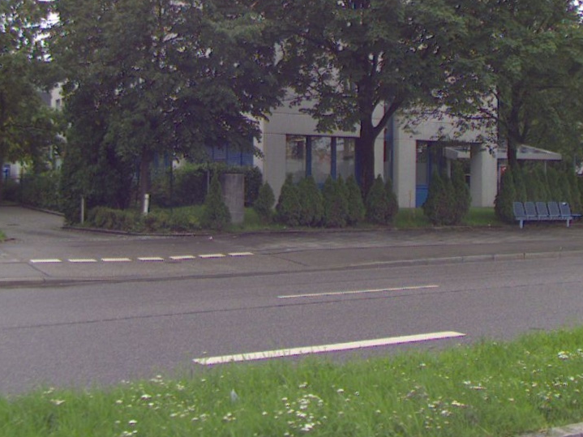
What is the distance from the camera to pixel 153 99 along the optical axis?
1996cm

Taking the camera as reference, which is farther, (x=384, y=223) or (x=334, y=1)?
(x=384, y=223)

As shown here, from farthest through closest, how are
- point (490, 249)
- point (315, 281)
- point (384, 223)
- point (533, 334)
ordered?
point (384, 223) > point (490, 249) > point (315, 281) > point (533, 334)

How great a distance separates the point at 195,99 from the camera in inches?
848

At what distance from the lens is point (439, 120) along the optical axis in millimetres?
35972

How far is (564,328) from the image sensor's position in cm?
687

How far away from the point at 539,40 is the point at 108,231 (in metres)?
12.1

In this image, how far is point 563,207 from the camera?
88.4 ft

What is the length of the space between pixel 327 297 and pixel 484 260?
6.67 metres

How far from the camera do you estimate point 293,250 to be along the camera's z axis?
16.9m

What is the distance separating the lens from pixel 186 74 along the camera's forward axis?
21297 mm

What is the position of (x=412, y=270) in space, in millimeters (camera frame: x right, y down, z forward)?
(2084, 866, 14310)

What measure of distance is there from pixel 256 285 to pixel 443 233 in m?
10.5

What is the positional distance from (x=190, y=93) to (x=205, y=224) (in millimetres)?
3638

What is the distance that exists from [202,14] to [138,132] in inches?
139

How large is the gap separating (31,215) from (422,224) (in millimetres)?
13503

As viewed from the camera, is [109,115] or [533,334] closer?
[533,334]

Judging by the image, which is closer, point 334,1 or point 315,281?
point 315,281

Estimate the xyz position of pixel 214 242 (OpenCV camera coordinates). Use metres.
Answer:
(-1.75, 0.50, 17.76)

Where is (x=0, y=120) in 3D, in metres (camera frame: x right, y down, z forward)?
(-13.71, -4.41, 36.31)

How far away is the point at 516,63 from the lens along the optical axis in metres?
23.8

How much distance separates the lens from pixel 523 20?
24303 mm

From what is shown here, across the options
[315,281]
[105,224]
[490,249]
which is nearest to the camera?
[315,281]
